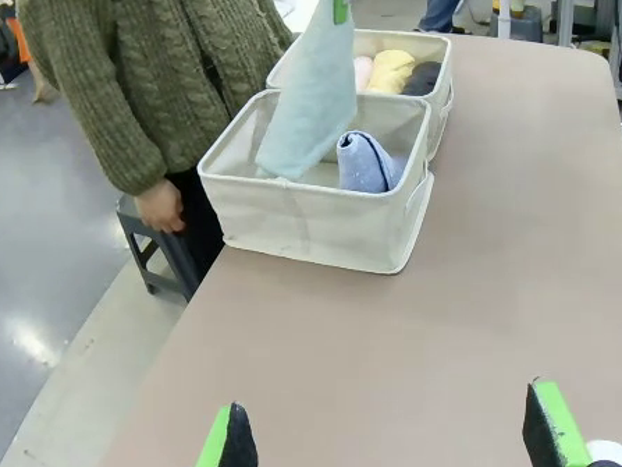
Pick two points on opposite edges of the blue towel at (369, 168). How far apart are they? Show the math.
Physical span ≈ 6.4 cm
Edge pixels: (367, 191), (373, 138)
Span in the image = √((373 − 367)² + (191 − 138)²) = 53 px
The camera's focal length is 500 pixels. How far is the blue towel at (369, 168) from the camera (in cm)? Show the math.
Distance from the camera = focal length × physical span / span in the image = 500 × 6.4 / 53 = 60.4 cm
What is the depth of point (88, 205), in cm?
232.5
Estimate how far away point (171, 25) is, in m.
0.693
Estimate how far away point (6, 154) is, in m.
2.869
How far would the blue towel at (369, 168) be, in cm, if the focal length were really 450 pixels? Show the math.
Distance from the camera = focal length × physical span / span in the image = 450 × 6.4 / 53 = 54.3 cm
